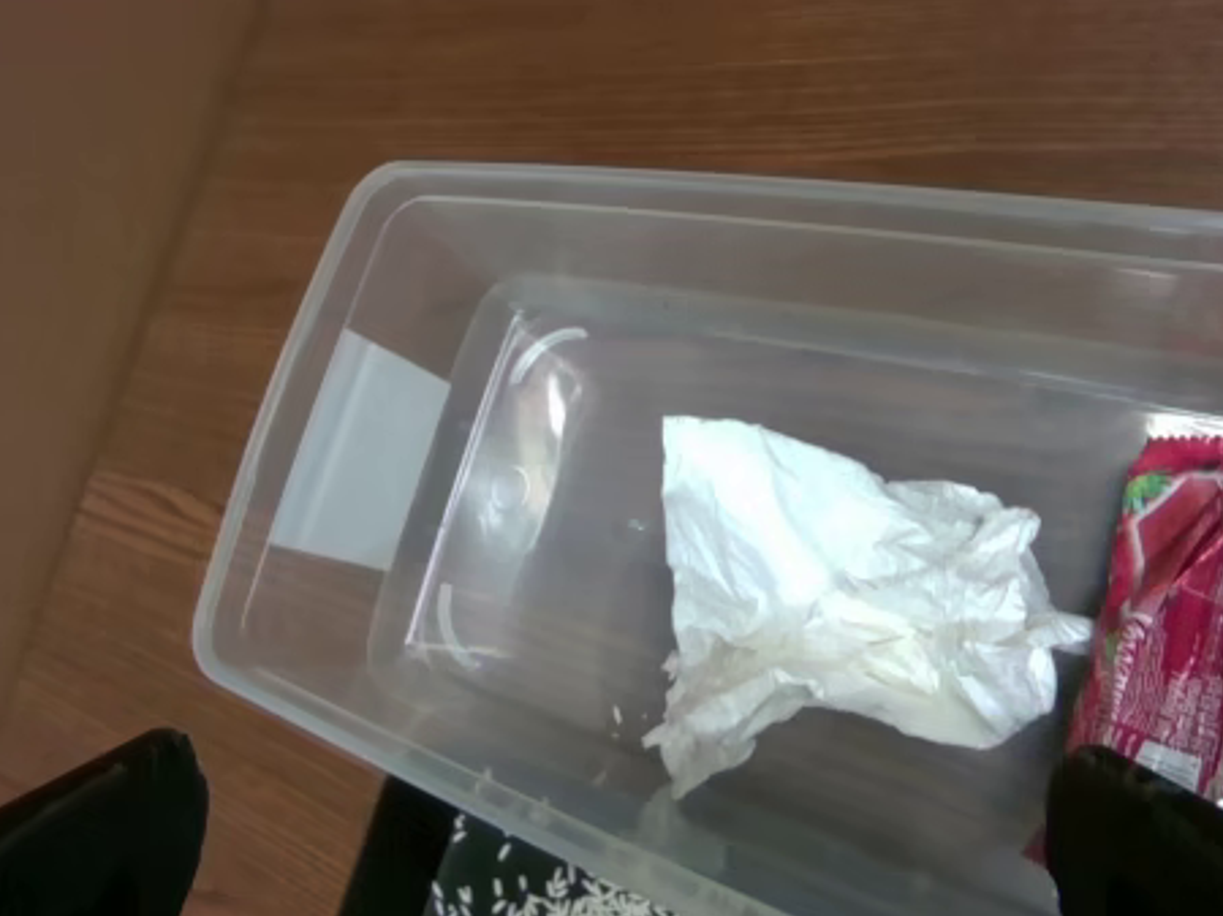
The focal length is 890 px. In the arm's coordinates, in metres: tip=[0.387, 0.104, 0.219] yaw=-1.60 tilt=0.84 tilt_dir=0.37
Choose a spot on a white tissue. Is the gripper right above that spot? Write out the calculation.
White tissue: at (860, 604)
Spot straight below the gripper: (892, 756)
Offset right in the picture ≈ -0.002 m
Offset up in the picture ≈ 0.045 m
Picture right, in the arm's axes = (cos(yaw), sin(yaw)) = (cos(-1.60), sin(-1.60)) = (-0.029, -1.000)
Picture up, in the arm's axes = (-sin(yaw), cos(yaw)) = (1.000, -0.029)
Move = offset right * picture right + offset up * picture up = -0.002 * (-0.029, -1.000) + 0.045 * (1.000, -0.029) = (0.045, 0.001) m
Target = tip + move = (0.387, 0.104) + (0.045, 0.001) = (0.432, 0.105) m
Length of the move = sqrt(0.045^2 + 0.001^2) = 0.045 m
Lined up (within 0.02 m)? 0.045 >= 0.02, so no
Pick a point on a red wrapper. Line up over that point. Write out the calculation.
Red wrapper: at (1205, 487)
Spot straight below the gripper: (892, 756)
Offset right in the picture ≈ 0.097 m
Offset up in the picture ≈ 0.076 m
Picture right, in the arm's axes = (cos(yaw), sin(yaw)) = (cos(-1.60), sin(-1.60)) = (-0.029, -1.000)
Picture up, in the arm's axes = (-sin(yaw), cos(yaw)) = (1.000, -0.029)
Move = offset right * picture right + offset up * picture up = 0.097 * (-0.029, -1.000) + 0.076 * (1.000, -0.029) = (0.073, -0.099) m
Target = tip + move = (0.387, 0.104) + (0.073, -0.099) = (0.460, 0.005) m
Length of the move = sqrt(0.073^2 + (-0.099)^2) = 0.123 m
Lined up before moving (within 0.02 m)? 0.123 >= 0.02, so no
